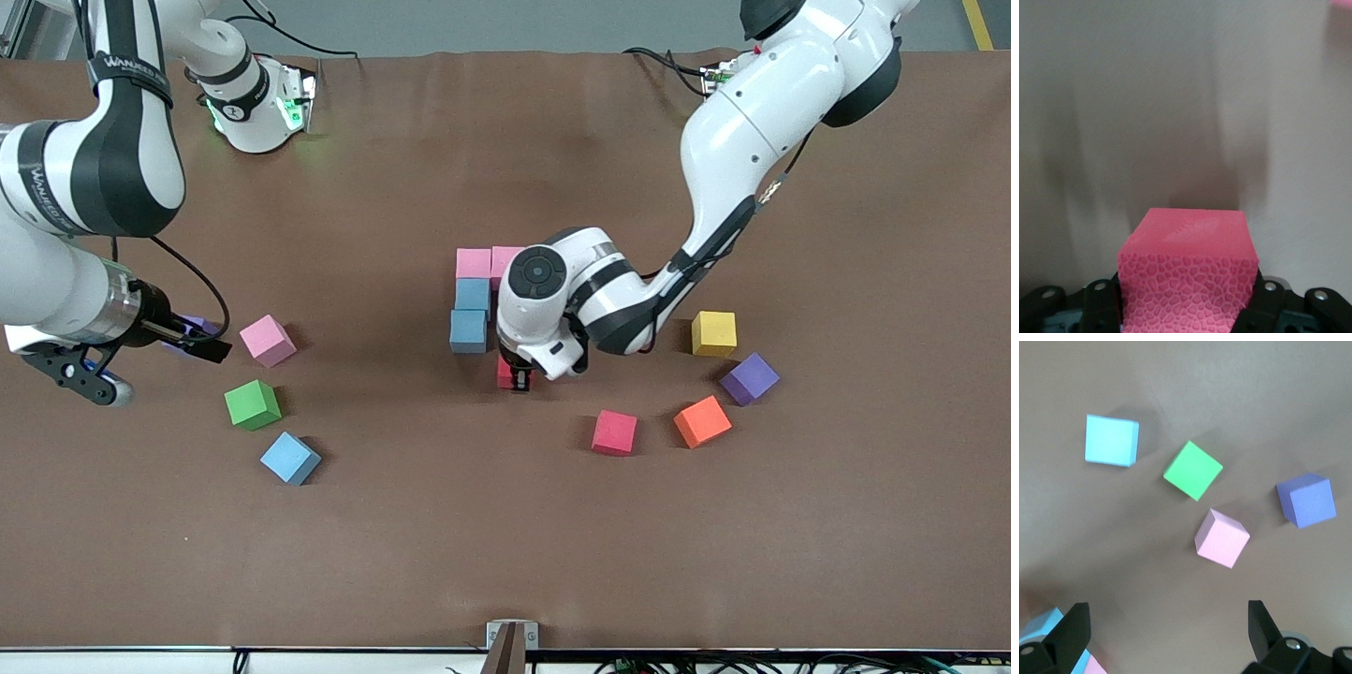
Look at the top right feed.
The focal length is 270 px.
[INFO] farther item, the held block near x=1186, y=269 vs the surface at x=1209, y=90: The surface at x=1209, y=90.
[INFO] camera depth of the surface at x=1119, y=238: 189 millimetres.
[INFO] the surface at x=1183, y=281-to-surface at x=1130, y=209 depth gap: 69 millimetres.
[INFO] depth at the surface at x=1312, y=275: 184 millimetres.
